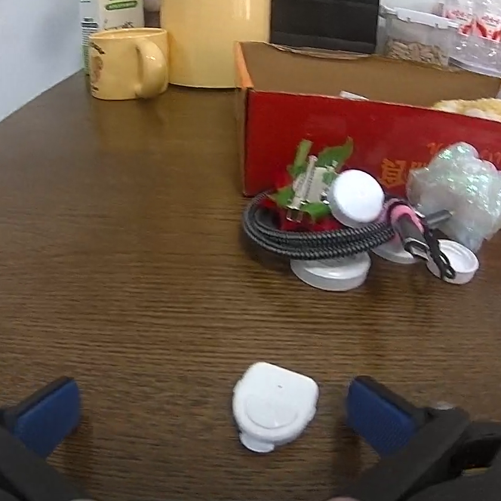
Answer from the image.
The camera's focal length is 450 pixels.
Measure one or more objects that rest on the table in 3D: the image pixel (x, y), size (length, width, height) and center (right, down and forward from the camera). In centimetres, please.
- small white plastic object: [273, 405], [2.7, 2.6, 1.6], [0.8, 5.7, 14.7] cm

